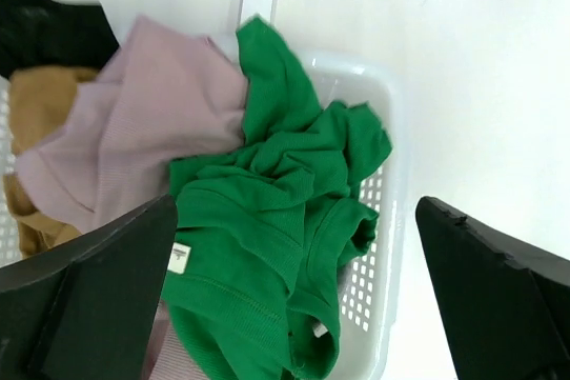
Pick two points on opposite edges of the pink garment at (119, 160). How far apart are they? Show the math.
Physical span ≈ 14.9 cm
Endpoints: (66, 222), (217, 50)
Apparent span = √((217 − 66)² + (222 − 50)²) = 229 px
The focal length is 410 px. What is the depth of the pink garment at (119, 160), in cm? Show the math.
Distance from the camera = focal length × physical span ÷ apparent span = 410 × 14.9 ÷ 229 = 26.7 cm
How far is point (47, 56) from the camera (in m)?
0.305
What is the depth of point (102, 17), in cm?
29.3
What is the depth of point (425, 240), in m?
0.144
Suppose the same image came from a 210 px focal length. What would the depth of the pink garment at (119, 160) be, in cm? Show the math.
Distance from the camera = focal length × physical span ÷ apparent span = 210 × 14.9 ÷ 229 = 13.7 cm
